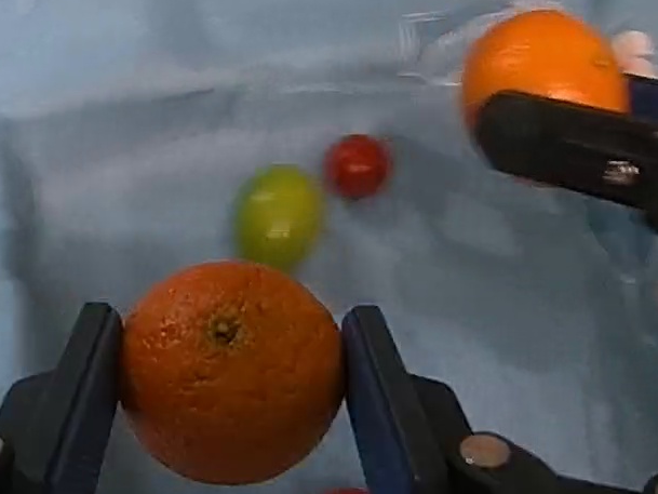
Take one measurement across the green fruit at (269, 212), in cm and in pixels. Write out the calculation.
Physical size: about 3.2 cm
Endpoints: (237, 202), (320, 229)
Size in pixels = sqrt((320 - 237)^2 + (229 - 202)^2) = 87 px
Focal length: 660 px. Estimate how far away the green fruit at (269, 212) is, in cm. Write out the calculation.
Distance from the camera = focal length * physical size / size in pixels = 660 * 3.2 / 87 = 24.3 cm
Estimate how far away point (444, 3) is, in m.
0.37
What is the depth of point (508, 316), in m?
0.25
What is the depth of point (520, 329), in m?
0.24
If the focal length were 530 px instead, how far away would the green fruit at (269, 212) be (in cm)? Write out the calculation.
Distance from the camera = focal length * physical size / size in pixels = 530 * 3.2 / 87 = 19.5 cm
